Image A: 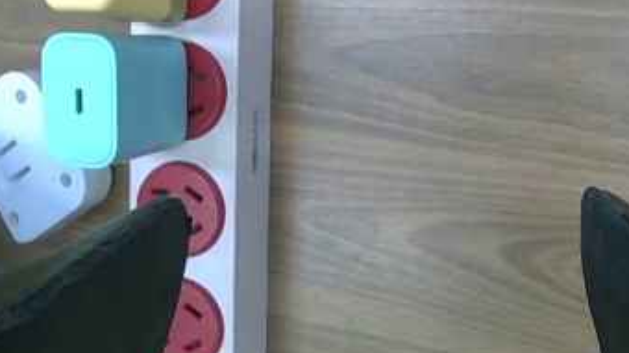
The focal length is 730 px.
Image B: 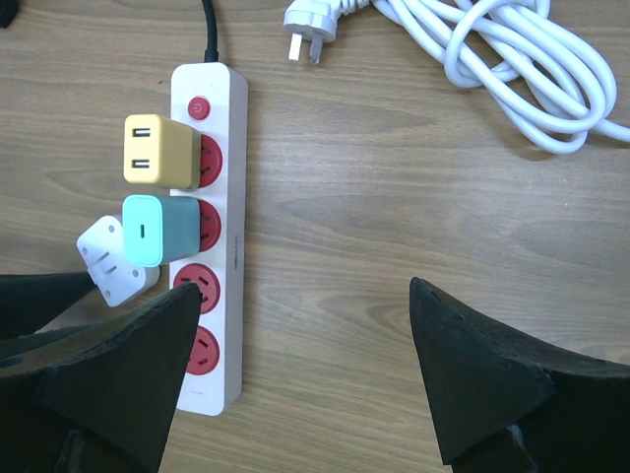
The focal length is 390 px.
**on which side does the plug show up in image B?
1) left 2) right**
1) left

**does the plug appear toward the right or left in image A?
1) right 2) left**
2) left

